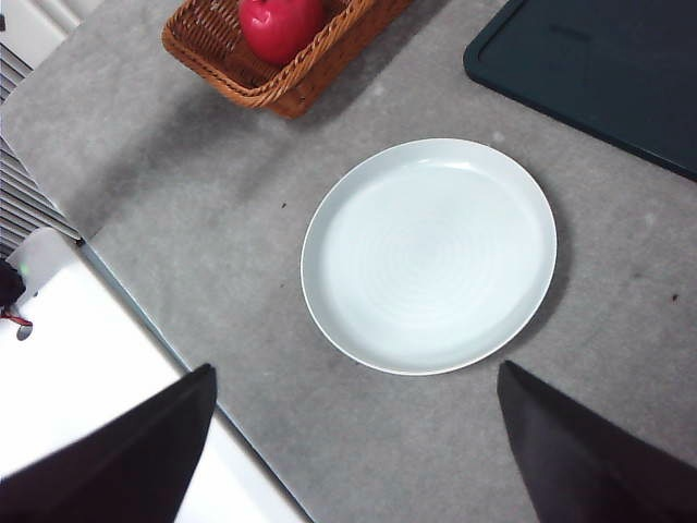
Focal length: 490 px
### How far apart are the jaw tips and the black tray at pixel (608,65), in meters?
Roughly 0.363 m

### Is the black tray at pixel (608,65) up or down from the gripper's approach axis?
Up

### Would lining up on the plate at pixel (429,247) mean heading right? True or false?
True

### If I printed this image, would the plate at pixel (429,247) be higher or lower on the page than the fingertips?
Higher

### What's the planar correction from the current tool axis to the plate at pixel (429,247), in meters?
Right by 0.054 m, down by 0.052 m

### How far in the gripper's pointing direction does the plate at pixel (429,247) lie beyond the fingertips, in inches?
Roughly 9.5 in

